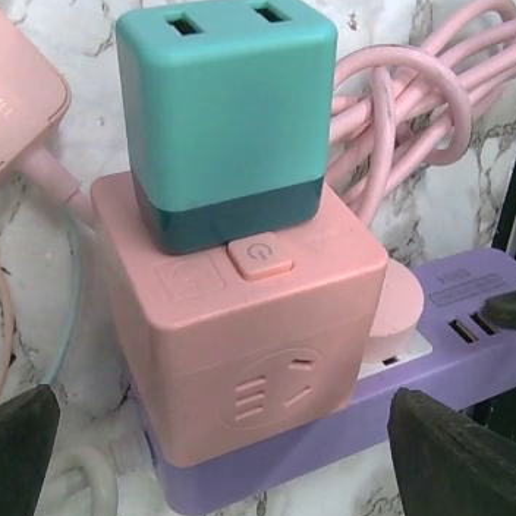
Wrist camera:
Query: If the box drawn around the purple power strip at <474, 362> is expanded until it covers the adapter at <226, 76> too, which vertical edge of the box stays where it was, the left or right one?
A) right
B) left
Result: A
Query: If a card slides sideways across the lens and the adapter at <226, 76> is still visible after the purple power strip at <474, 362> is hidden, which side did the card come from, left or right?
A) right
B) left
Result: A
